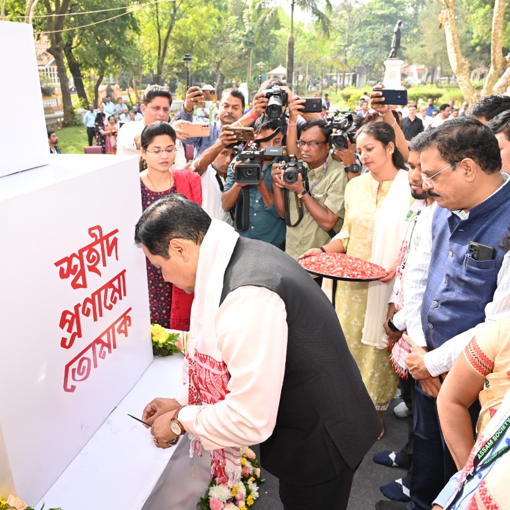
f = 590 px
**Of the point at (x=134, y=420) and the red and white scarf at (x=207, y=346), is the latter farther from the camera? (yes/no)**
No

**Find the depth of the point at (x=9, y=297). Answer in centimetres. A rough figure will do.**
147

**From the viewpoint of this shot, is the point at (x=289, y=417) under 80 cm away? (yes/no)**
No

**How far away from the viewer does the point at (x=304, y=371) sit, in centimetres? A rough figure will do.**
155

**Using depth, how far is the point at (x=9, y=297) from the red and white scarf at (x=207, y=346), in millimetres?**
538

